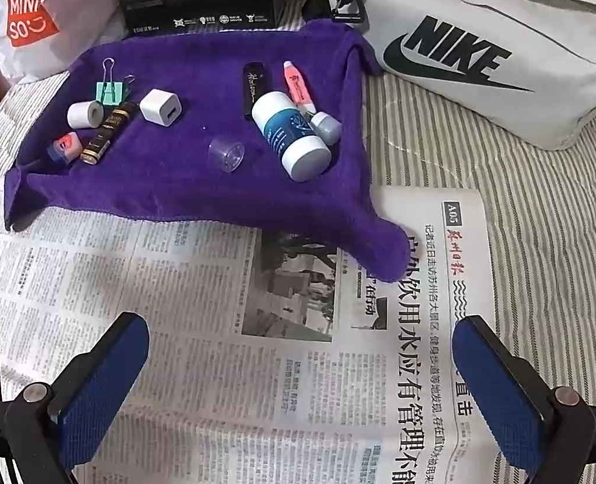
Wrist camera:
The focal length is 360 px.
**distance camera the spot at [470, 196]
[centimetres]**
26.1 cm

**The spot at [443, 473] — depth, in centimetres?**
18.2 cm

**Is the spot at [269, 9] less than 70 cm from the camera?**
yes

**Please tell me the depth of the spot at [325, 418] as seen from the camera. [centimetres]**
20.3 cm

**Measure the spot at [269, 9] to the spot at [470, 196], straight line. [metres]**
0.320 m

